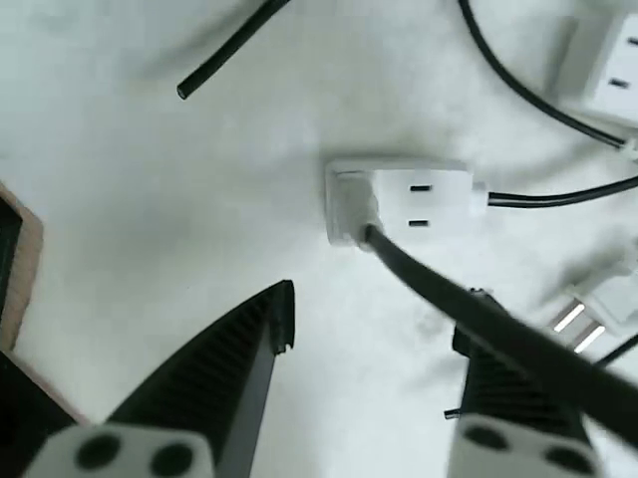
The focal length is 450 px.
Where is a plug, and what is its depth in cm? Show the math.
Position in the image: (422, 199)
Opposite edges: (326, 202), (486, 202)
Size in the image = 486 - 326 = 160 px
Actual size ≈ 5.6 cm
Distance = focal length · actual size / size in the image = 450 · 5.6 / 160 = 15.8 cm
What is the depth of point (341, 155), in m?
0.161
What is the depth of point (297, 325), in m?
0.180
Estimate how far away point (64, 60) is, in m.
0.150
